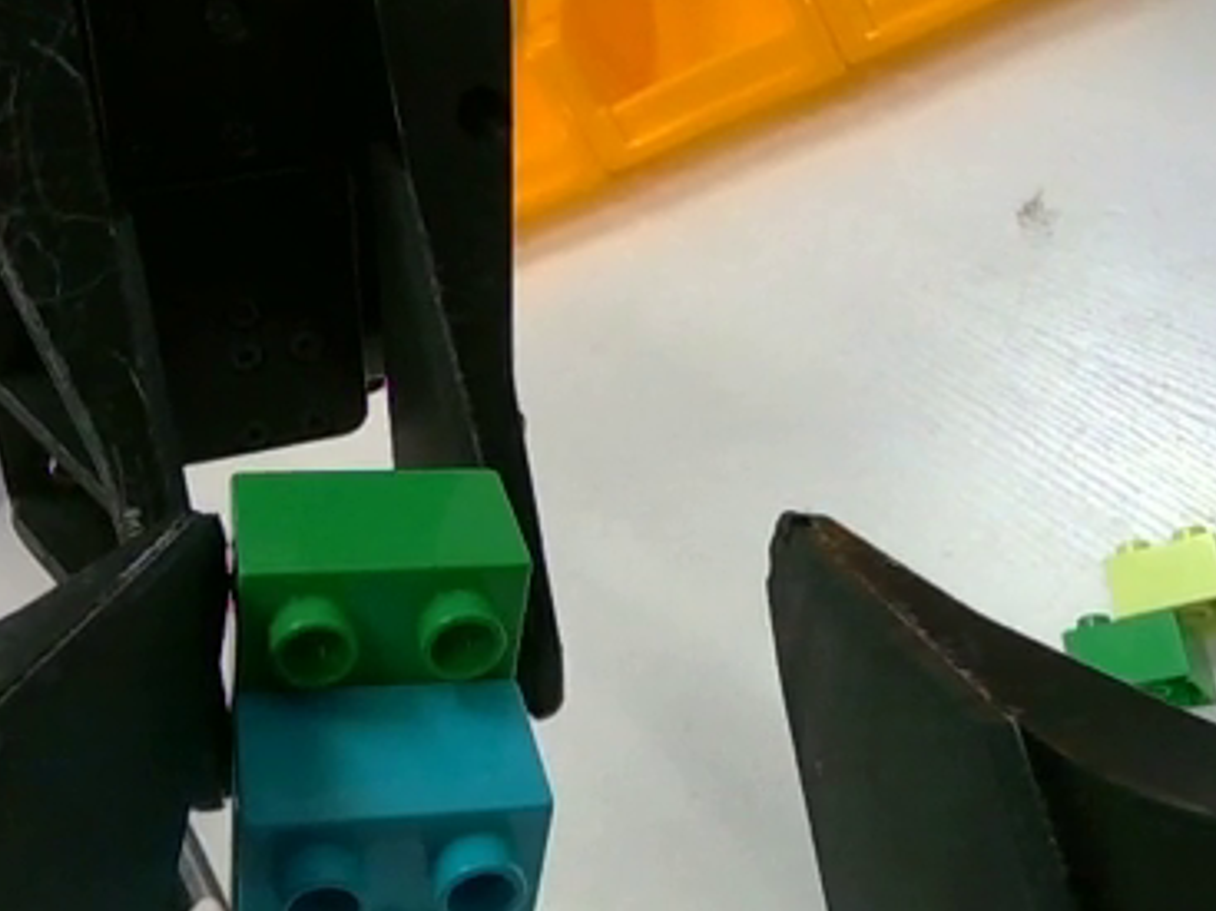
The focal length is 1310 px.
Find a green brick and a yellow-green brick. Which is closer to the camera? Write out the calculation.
Green brick: pixel (382, 578), depth ≈ 13.6 cm
Yellow-green brick: pixel (1184, 574), depth ≈ 36.4 cm
Comparison: 13.6 < 36.4
Closer to the camera: green brick
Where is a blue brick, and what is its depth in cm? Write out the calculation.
Pixel: (389, 806)
Opposite edges: (236, 864), (541, 864)
Apparent size = 541 - 236 = 305 px
True size ≈ 3.0 cm
Depth = focal length · true size / apparent size = 1310 · 3.0 / 305 = 12.9 cm
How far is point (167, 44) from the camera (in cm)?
18.9
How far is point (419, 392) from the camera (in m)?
0.198
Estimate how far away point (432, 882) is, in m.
0.129
